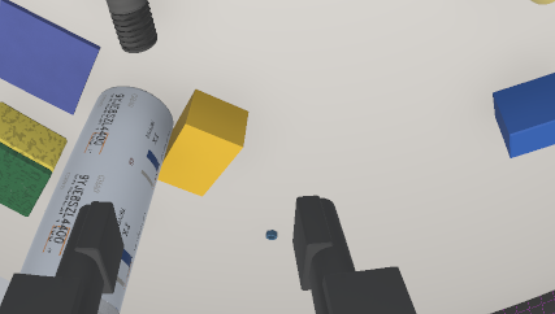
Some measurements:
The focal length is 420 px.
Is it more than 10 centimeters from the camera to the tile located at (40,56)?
Yep.

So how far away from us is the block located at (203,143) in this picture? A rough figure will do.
That's 24 centimeters.

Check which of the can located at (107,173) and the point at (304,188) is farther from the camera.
The point at (304,188).

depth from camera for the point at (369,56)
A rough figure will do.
Approximately 22 centimeters.

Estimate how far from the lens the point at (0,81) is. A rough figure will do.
About 25 centimeters from the camera.

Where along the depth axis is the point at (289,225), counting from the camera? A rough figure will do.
Its depth is about 36 centimeters.

